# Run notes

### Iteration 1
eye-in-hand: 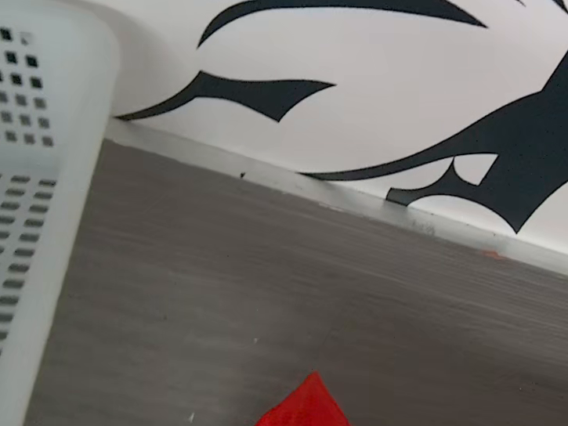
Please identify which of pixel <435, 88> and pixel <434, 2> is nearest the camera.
pixel <434, 2>
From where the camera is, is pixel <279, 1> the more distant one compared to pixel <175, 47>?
no
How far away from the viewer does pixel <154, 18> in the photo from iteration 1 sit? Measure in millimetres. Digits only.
360

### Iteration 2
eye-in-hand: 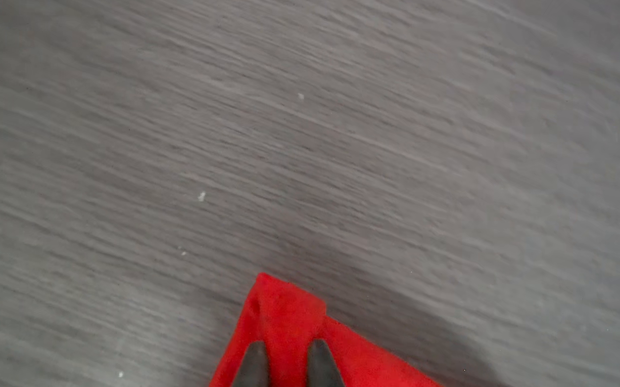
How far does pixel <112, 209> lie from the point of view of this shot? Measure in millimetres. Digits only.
123

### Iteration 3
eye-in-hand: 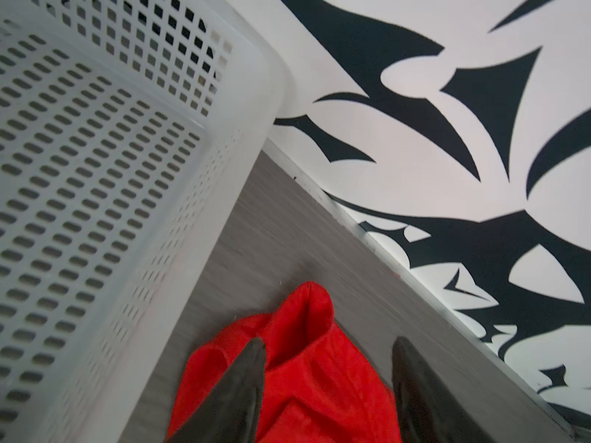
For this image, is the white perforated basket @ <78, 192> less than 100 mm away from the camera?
no
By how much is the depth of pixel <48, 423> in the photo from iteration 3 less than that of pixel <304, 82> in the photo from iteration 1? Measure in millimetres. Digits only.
196
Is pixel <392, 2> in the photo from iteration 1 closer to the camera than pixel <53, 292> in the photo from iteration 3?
no
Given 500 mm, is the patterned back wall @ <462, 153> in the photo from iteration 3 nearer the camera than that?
yes
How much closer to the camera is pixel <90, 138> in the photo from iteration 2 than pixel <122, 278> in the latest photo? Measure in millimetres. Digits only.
86
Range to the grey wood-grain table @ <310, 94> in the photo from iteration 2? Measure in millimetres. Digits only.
136
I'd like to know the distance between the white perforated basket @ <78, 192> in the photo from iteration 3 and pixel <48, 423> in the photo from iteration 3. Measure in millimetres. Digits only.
140
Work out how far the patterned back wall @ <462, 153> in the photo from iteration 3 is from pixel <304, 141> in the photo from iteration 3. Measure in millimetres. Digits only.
177
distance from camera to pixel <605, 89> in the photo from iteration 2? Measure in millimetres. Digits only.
155
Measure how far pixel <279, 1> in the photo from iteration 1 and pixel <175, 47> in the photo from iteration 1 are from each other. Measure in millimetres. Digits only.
86
